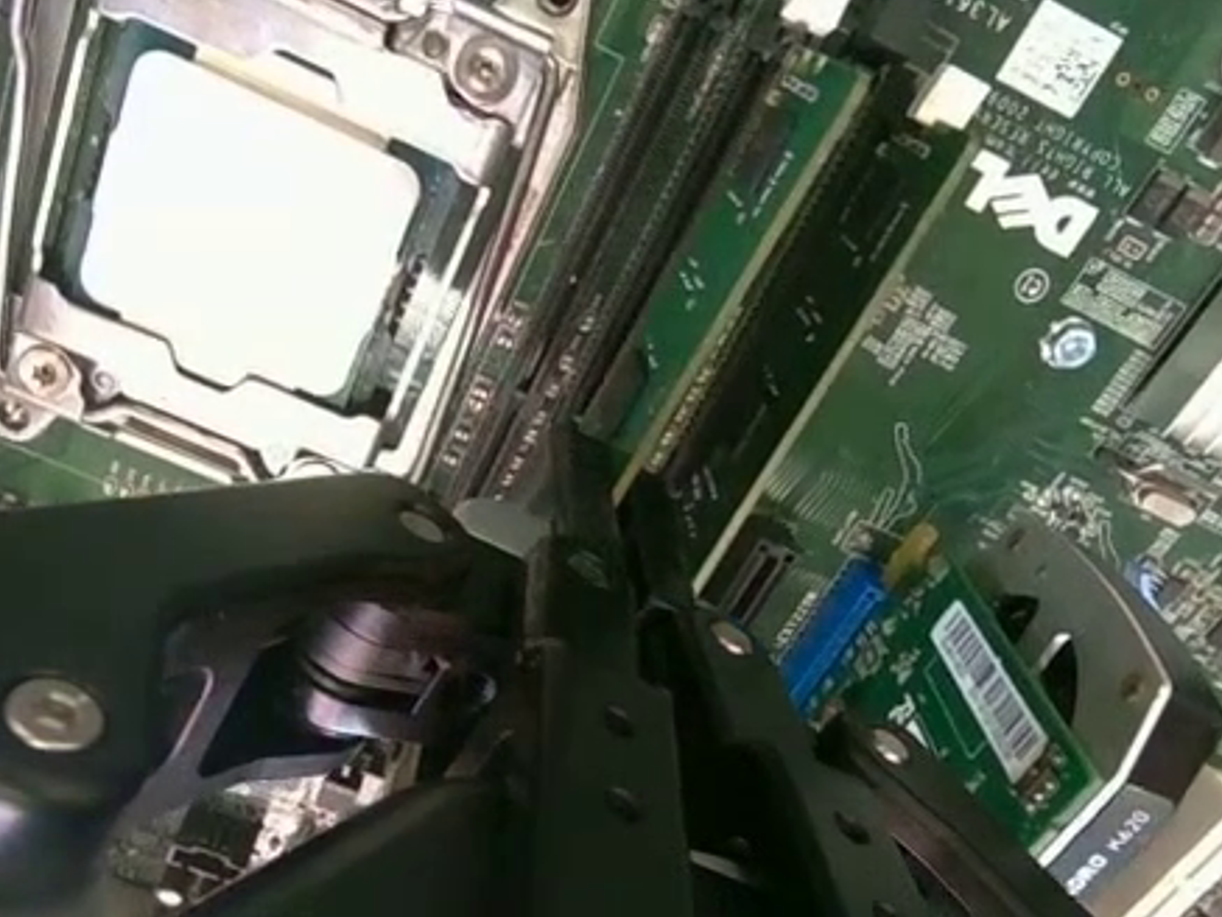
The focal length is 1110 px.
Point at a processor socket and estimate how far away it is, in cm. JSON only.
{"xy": [295, 160], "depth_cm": 15.6}
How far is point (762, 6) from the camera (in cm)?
13.6
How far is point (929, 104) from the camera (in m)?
0.138
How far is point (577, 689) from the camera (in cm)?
9.8
